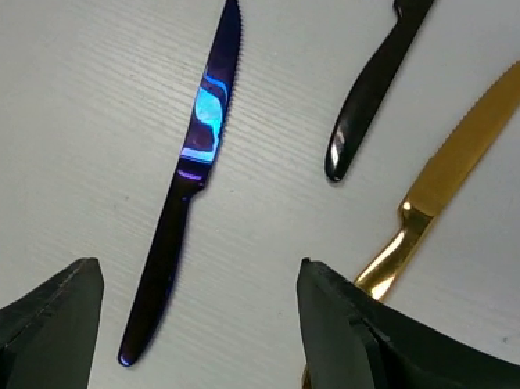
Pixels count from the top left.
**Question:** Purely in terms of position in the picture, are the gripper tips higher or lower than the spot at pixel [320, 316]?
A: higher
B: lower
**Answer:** A

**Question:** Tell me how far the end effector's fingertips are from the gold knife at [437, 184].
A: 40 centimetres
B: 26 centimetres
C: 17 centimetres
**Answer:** C

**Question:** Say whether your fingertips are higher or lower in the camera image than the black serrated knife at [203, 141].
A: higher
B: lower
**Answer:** B

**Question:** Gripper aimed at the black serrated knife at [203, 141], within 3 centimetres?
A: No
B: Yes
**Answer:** A

